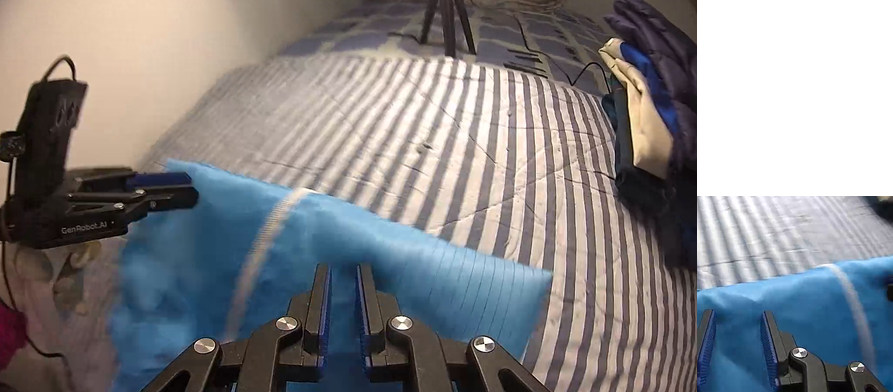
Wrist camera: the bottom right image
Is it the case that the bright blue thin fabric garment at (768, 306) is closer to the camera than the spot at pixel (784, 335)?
no

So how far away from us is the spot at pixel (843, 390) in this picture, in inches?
3.0 in

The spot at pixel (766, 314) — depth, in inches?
4.4 in

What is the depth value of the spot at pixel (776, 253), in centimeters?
23.0 cm

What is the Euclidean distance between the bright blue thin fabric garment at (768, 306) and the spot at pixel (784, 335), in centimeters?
3.5 cm

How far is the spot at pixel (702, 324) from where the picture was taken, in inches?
3.7 in

